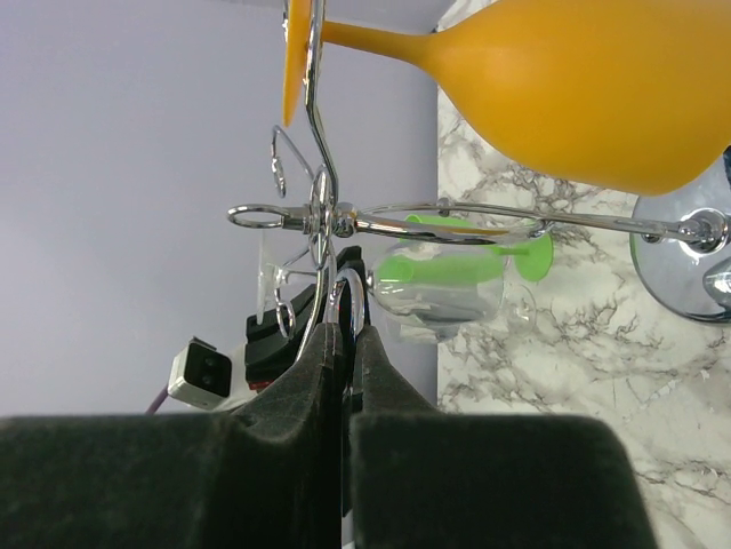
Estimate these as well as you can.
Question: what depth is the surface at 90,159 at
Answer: approximately 688 mm

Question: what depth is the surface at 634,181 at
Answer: approximately 174 mm

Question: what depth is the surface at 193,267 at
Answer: approximately 735 mm

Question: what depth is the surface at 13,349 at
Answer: approximately 659 mm

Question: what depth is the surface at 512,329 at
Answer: approximately 604 mm

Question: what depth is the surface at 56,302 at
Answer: approximately 675 mm

